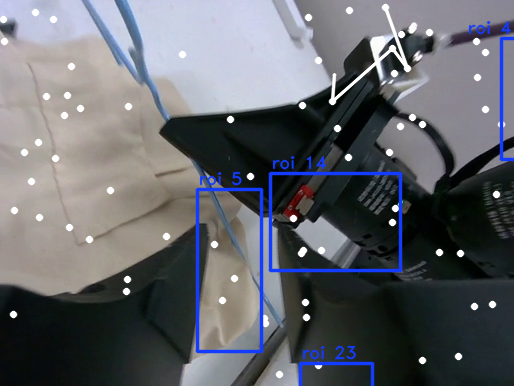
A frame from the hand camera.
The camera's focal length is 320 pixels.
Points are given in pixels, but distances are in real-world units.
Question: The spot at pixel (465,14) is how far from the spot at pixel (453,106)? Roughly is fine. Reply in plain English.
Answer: Around 14 cm, point to point.

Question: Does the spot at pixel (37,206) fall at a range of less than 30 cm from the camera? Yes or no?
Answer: yes

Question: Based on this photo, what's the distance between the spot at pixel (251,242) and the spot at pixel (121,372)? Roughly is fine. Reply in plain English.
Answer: Around 29 cm, point to point.

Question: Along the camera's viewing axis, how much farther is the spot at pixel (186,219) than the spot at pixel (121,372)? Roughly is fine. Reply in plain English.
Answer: 20 cm farther.

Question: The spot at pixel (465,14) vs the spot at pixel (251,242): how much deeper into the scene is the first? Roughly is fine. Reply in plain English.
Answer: Roughly 13 cm farther from the camera.

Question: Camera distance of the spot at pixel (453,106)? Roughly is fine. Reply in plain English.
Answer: The spot at pixel (453,106) sits about 54 cm away.

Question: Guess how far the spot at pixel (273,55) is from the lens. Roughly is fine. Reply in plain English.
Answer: The depth is 48 cm.

